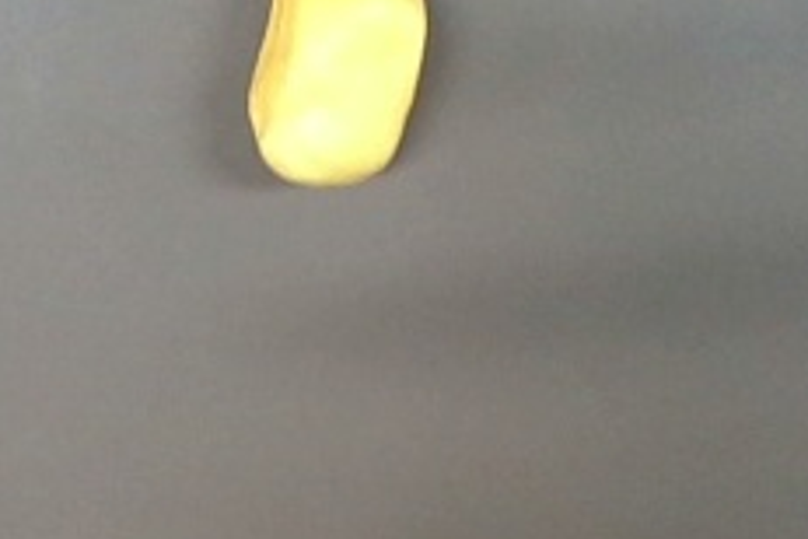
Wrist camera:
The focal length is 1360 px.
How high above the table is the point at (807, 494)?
about 0.0 centimeters

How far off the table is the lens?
about 53.4 centimeters

